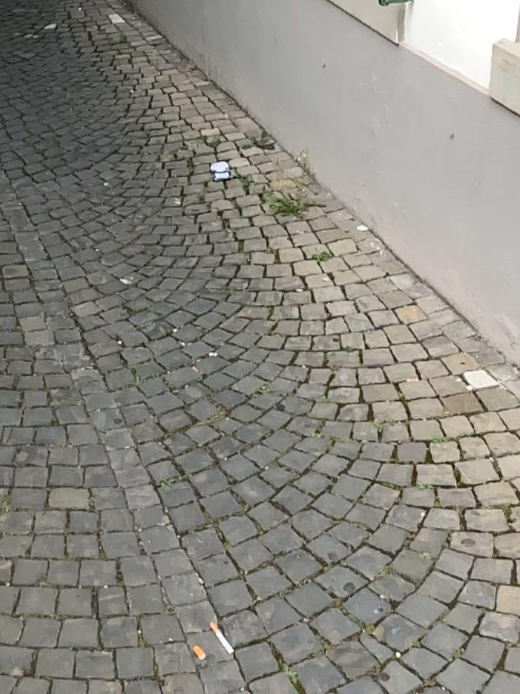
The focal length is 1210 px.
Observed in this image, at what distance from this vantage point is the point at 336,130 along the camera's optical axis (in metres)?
3.99

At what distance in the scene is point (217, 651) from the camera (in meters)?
2.36

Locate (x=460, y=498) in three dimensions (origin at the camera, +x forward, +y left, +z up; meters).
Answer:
(2.72, -0.43, -0.33)

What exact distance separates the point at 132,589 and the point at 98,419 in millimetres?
637

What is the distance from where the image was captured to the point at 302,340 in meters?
3.33

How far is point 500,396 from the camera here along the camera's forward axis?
3.05 metres

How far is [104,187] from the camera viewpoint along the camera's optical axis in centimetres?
429

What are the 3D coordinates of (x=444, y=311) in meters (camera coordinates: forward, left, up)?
(3.42, -0.51, 0.10)

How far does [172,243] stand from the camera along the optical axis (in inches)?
153

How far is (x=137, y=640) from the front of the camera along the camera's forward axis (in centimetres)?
237

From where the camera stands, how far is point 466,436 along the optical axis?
2913 mm

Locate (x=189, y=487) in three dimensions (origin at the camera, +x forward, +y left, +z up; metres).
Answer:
(2.80, 0.16, -0.32)

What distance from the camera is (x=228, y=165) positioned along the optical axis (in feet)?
14.4
